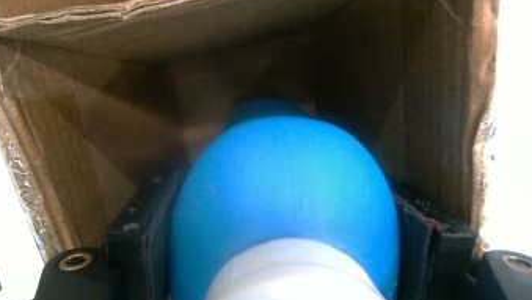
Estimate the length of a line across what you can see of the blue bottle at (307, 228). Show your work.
Actual span ≈ 5.0 cm
Opposite edges: (173, 230), (397, 228)
Apparent span = √((397 - 173)² + (230 - 228)²) = 224 px
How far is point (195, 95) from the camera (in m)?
0.229
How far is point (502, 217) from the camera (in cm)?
26.0
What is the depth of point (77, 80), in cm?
9.8
